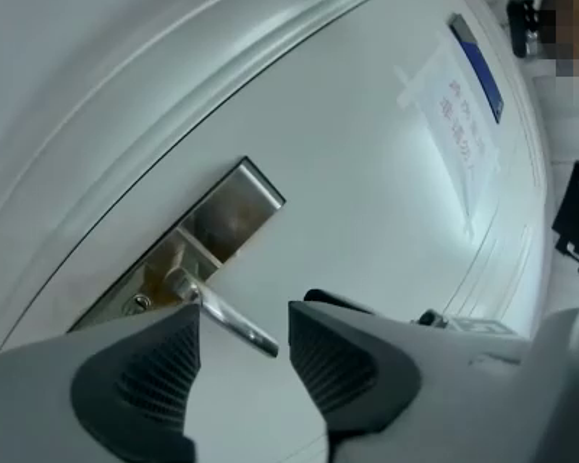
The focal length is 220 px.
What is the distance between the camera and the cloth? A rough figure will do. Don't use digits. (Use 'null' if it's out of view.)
null
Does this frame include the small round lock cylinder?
Yep
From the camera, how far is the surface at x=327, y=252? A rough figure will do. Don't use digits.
Twenty-nine centimetres
